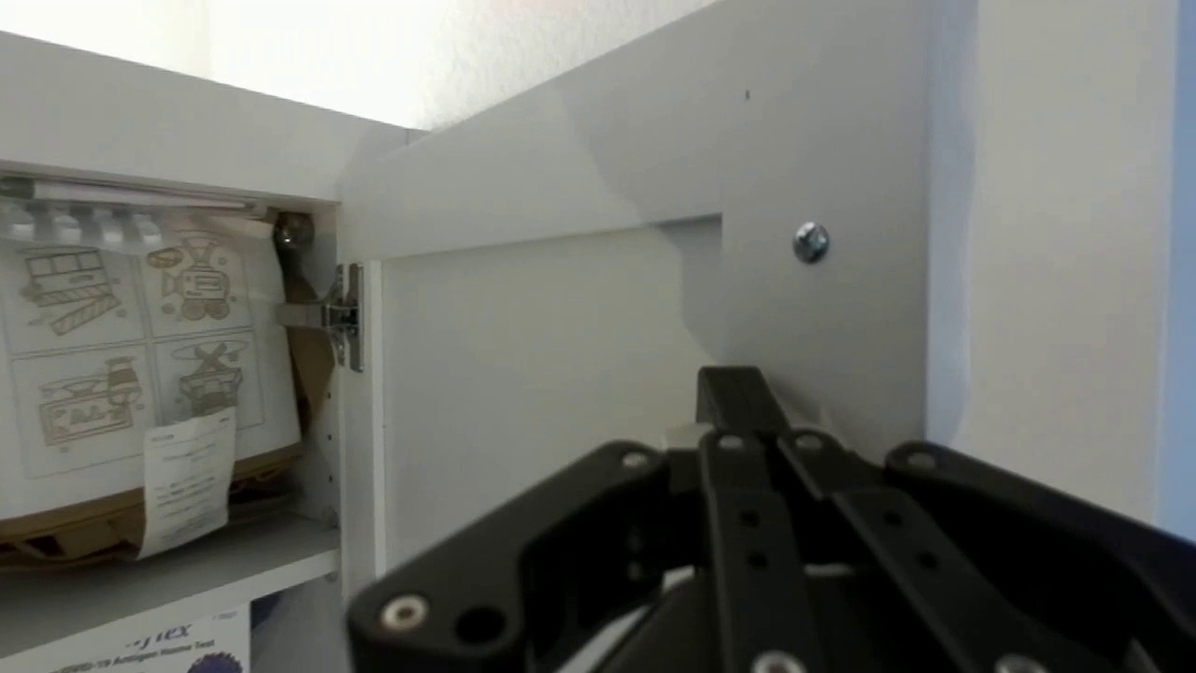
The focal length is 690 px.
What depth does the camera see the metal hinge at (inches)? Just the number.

16.5

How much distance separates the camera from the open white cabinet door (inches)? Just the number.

11.2

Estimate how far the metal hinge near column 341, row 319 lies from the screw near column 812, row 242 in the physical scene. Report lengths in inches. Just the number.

12.9

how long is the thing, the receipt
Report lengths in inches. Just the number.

3.1

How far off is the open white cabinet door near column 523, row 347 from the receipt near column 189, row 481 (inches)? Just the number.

10.8

